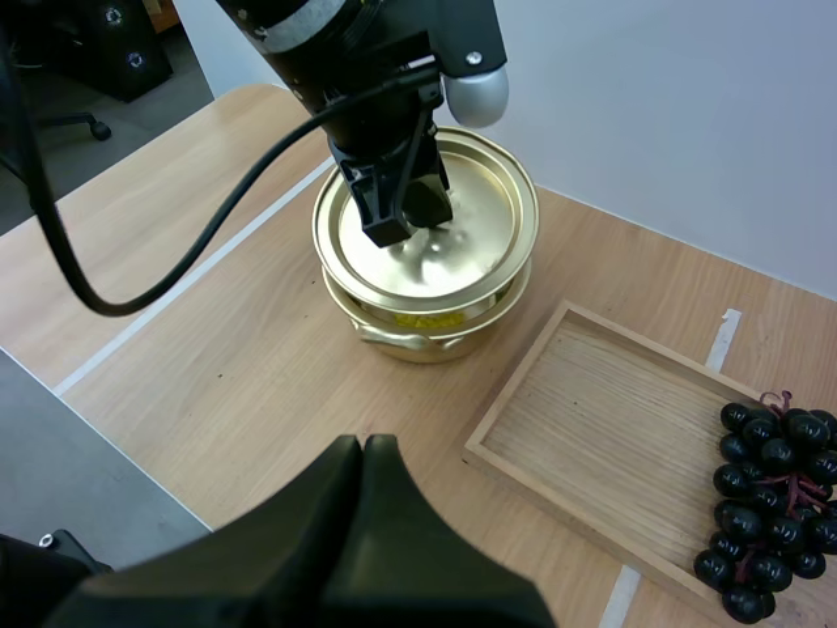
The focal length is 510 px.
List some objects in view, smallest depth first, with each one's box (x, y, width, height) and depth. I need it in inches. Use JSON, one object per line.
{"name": "black grape bunch", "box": [693, 391, 144, 233], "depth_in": 11.7}
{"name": "gold metal pot", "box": [323, 262, 208, 100], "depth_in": 14.5}
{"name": "wooden tray", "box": [464, 302, 373, 326], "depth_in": 14.7}

